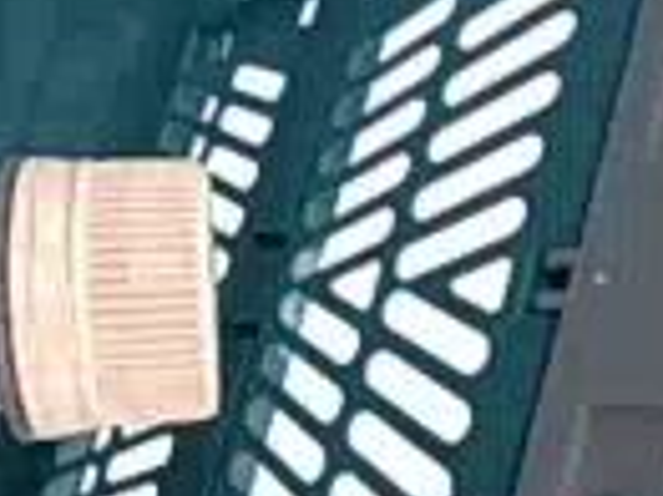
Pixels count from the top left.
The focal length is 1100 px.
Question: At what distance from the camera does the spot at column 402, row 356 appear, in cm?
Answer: That's 23.0 cm.

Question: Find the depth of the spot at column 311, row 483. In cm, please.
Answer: About 23.7 cm from the camera.

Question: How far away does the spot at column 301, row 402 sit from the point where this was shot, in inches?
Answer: I'd estimate 9.9 in.

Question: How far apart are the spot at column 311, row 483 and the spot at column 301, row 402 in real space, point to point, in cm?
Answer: Close to 2.1 cm.

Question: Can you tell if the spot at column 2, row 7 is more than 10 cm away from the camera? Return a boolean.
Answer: True

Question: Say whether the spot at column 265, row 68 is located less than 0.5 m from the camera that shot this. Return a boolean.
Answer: True

